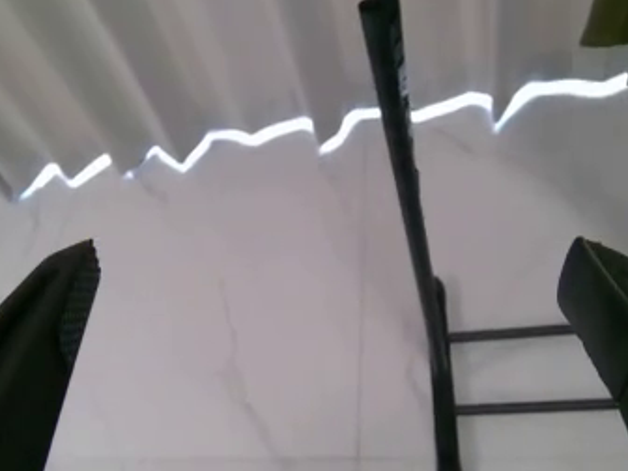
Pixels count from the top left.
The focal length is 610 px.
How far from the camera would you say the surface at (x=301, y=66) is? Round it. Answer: The camera is 137 centimetres from the surface at (x=301, y=66).
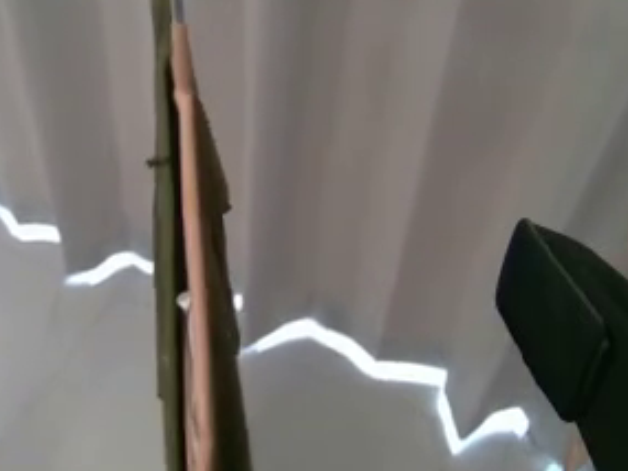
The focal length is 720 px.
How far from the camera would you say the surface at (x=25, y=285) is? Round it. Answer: The camera is 142 centimetres from the surface at (x=25, y=285).
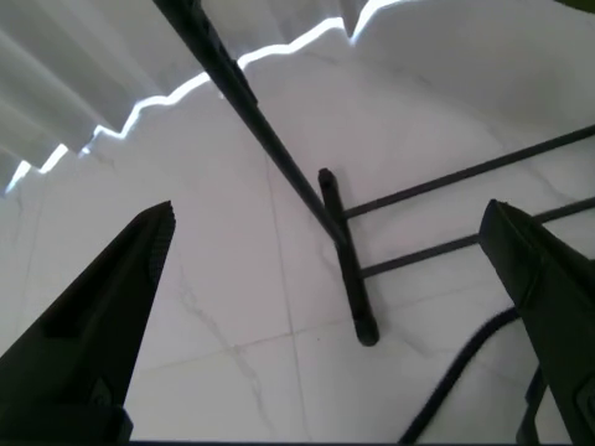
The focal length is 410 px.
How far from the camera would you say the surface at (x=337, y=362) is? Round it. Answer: The camera is 77 centimetres from the surface at (x=337, y=362).
